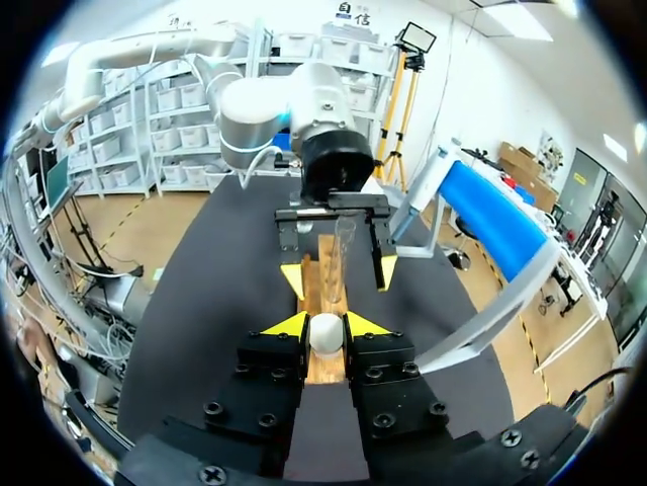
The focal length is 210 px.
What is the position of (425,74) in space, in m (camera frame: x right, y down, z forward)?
(1.104, -1.840, 1.714)

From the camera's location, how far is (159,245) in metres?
1.364

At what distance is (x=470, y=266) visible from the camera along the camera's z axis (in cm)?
169.2

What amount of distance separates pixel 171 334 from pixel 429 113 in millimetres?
2806

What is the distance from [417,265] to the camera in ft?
1.575

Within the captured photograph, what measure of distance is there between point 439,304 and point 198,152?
2.185 metres

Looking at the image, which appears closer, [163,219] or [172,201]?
[163,219]

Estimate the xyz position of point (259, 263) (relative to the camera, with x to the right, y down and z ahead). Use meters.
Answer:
(-0.142, 0.056, 0.425)

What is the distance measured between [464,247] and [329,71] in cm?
221.0

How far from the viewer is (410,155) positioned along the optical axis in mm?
2357

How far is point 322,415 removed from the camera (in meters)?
0.217

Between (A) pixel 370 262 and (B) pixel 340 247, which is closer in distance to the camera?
(B) pixel 340 247

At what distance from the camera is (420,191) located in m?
0.340

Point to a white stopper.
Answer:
[327, 331]

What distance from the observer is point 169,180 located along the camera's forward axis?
188.7 cm

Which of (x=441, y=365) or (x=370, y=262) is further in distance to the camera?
(x=370, y=262)

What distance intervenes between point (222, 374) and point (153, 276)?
140.8cm

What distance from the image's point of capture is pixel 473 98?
1841 millimetres
